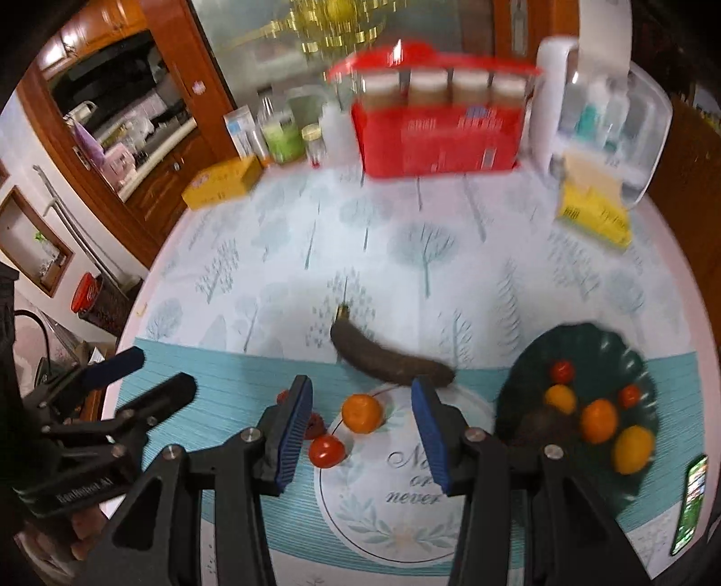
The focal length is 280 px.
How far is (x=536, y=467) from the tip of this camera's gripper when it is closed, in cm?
8.6

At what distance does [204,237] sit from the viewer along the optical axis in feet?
1.524

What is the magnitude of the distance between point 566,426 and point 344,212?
40.3 centimetres

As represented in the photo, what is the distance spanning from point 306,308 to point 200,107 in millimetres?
597

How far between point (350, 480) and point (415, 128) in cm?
45.0

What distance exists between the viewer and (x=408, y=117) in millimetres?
315

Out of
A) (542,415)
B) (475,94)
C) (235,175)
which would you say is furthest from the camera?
(235,175)

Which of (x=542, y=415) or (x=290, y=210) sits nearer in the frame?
(x=542, y=415)

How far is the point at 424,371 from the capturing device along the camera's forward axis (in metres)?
0.249

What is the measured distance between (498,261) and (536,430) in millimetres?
222

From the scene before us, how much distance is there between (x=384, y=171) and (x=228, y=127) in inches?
15.85

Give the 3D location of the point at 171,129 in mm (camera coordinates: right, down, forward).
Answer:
(-1130, -1072, 1075)

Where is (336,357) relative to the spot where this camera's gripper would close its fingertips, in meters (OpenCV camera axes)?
(-0.029, 0.016, 0.171)

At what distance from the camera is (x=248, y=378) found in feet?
1.000

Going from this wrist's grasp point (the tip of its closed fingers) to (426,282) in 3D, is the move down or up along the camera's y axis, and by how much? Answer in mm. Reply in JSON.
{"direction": "up", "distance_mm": 69}

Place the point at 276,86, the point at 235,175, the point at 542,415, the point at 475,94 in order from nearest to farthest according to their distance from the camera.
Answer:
the point at 542,415 < the point at 475,94 < the point at 276,86 < the point at 235,175

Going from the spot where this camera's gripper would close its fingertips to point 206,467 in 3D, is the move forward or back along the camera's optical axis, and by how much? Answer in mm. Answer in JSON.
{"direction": "back", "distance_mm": 66}

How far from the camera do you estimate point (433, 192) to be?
405mm

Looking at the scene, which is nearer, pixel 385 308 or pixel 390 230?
pixel 385 308

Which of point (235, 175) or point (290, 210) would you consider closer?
point (290, 210)

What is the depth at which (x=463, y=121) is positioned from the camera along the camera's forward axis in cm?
31.5

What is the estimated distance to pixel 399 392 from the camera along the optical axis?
0.885ft

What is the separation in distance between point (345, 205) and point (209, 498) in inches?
18.23

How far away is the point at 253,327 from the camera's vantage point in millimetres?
338

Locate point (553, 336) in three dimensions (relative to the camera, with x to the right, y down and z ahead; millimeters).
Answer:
(203, 28, 239)

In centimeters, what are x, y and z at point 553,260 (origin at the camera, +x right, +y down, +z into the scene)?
(26.3, -6.8, 30.8)

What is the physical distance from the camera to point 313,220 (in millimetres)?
418
